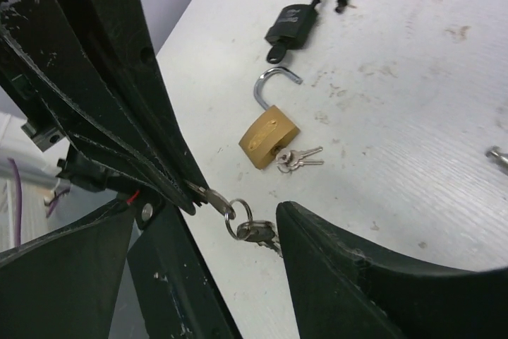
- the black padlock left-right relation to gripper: Right.
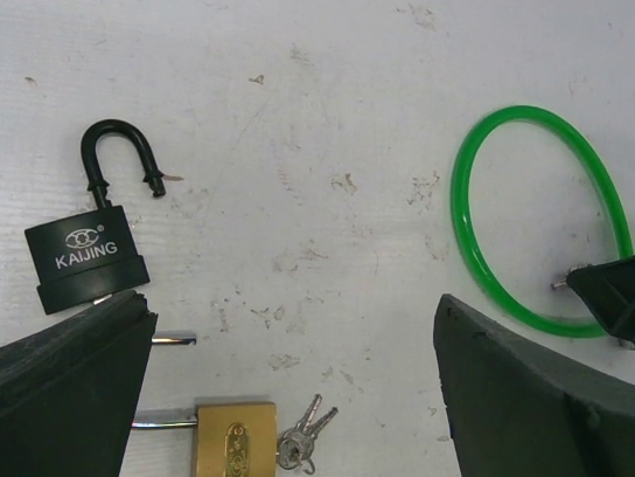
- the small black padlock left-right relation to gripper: Left.
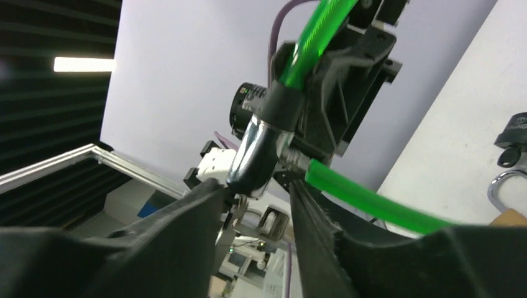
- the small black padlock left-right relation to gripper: Right.
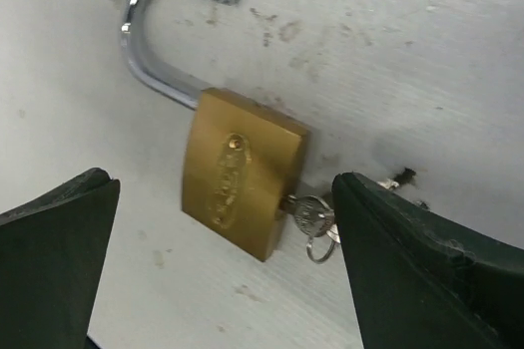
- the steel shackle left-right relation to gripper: Left.
